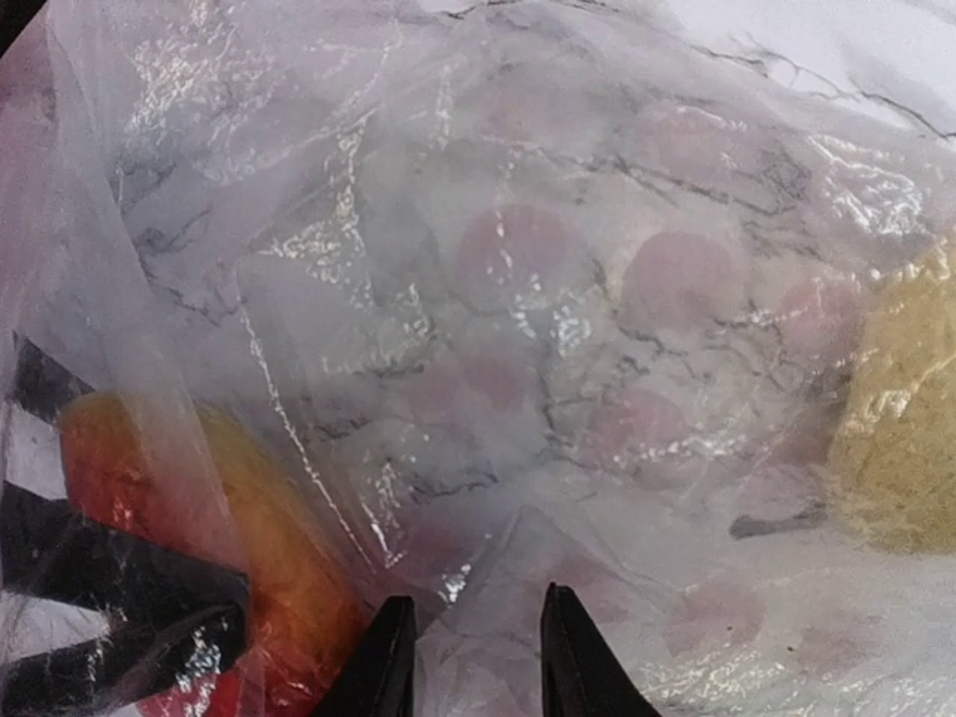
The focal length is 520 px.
How far is the cream speckled pear located at (891, 486) from the end effector fingertips? A rough figure will do. Tell me briefly. Answer: Around 11 centimetres to the cream speckled pear located at (891, 486).
